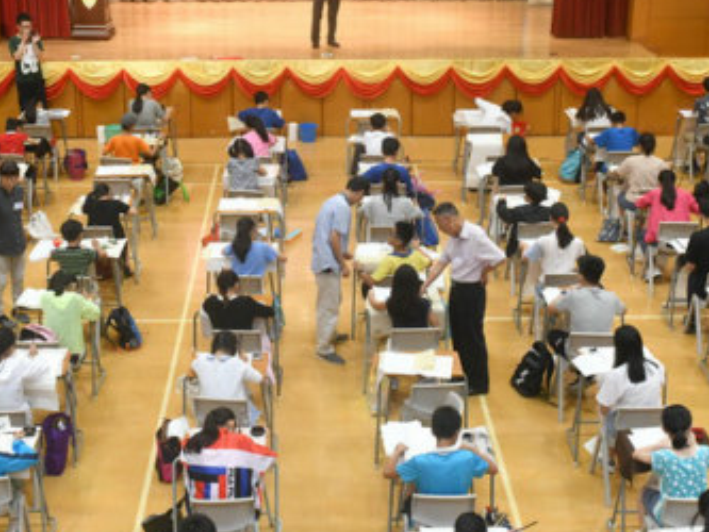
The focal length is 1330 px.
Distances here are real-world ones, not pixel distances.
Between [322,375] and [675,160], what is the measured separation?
7.87m

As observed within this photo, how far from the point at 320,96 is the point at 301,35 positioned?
399 centimetres

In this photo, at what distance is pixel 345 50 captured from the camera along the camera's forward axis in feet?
70.5

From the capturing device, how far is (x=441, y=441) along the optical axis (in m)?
8.55

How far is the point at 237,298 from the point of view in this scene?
423 inches

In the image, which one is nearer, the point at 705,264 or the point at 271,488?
the point at 271,488

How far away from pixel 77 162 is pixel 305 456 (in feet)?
26.2

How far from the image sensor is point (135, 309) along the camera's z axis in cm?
1366

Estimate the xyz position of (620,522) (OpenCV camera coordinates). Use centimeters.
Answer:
(190, 182, 975)

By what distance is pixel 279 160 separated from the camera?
1620 cm

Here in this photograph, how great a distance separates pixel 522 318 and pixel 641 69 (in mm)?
7048

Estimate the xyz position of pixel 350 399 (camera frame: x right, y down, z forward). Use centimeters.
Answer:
(-4, 116, 1179)

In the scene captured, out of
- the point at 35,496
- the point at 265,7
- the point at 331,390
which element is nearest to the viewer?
the point at 35,496

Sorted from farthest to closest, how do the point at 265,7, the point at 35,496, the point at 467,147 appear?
1. the point at 265,7
2. the point at 467,147
3. the point at 35,496

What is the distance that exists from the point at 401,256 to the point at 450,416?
3.27 m

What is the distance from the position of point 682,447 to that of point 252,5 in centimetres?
1945

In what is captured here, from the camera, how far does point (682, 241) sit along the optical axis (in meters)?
13.1

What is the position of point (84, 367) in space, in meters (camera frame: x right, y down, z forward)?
(-2.52, 0.93, 12.40)

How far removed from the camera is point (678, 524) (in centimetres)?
861

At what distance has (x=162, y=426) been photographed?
10267 mm

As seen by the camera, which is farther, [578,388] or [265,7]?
[265,7]

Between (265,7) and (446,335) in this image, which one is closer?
(446,335)

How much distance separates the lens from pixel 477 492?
1062 centimetres
